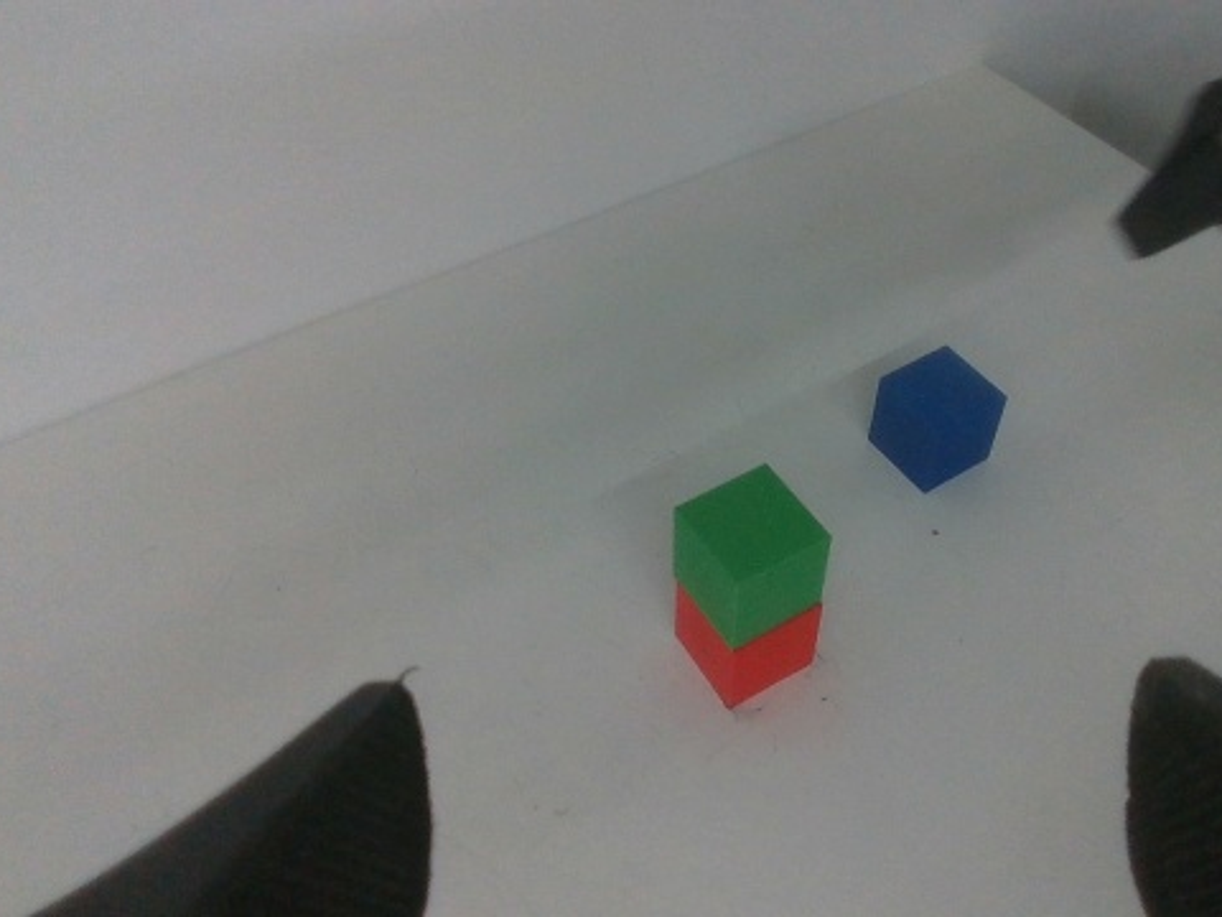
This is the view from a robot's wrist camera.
the blue cube at [935, 419] width estimate ... 2.8 inches
farther object (the blue cube at [935, 419] | the green cube at [749, 536]) ... the blue cube
